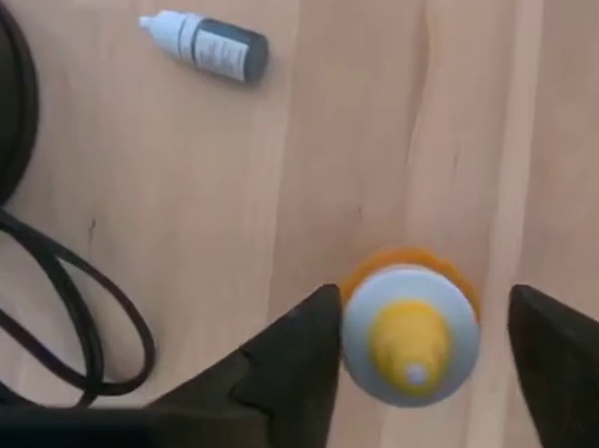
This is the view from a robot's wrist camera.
- TCP correction for the white cap at pixel <171, 24>: 3.2 in to the left, 2.5 in up
- end effector approach distance the white cap at pixel <171, 24>: 3.8 in
